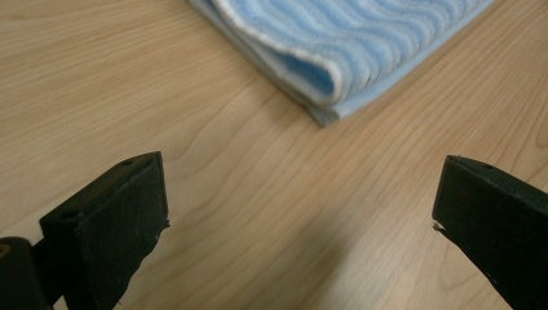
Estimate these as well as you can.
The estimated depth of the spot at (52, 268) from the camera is 5.5 cm.
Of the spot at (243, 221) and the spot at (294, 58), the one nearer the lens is the spot at (243, 221).
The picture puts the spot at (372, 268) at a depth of 11.9 cm.
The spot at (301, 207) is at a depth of 12.5 cm.
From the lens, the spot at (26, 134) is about 11.7 cm away.
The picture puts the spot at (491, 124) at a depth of 16.7 cm.
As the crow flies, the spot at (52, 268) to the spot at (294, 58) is 12.4 cm.
